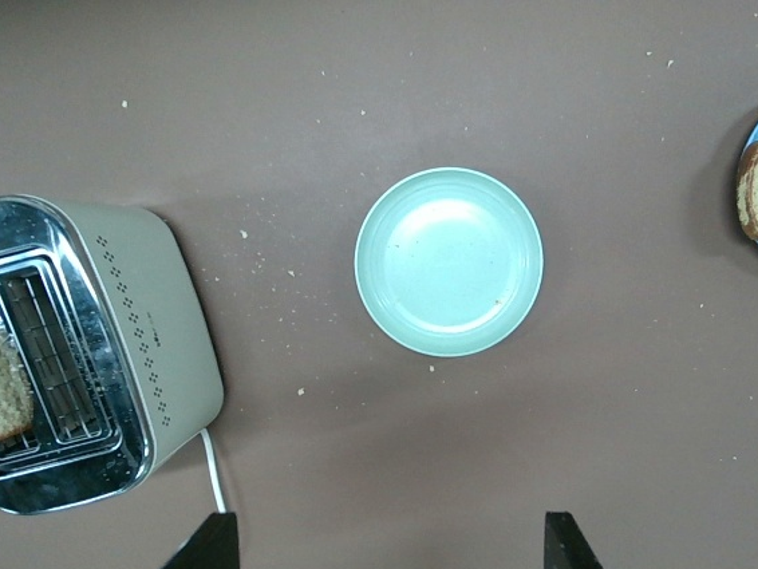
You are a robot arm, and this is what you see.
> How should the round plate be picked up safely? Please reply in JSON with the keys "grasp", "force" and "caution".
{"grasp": "pinch the rim from one side", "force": "gentle but firm", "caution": "keep it level and avoid knocking it against the table"}
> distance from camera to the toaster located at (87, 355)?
Roughly 396 millimetres.
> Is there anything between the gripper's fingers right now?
No, nothing is visible between them
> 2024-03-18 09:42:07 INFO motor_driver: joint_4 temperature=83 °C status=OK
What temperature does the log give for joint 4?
83 °C
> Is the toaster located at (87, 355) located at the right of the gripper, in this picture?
No.
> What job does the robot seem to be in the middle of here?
Probably making or serving toast
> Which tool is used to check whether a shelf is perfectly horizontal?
A spirit level
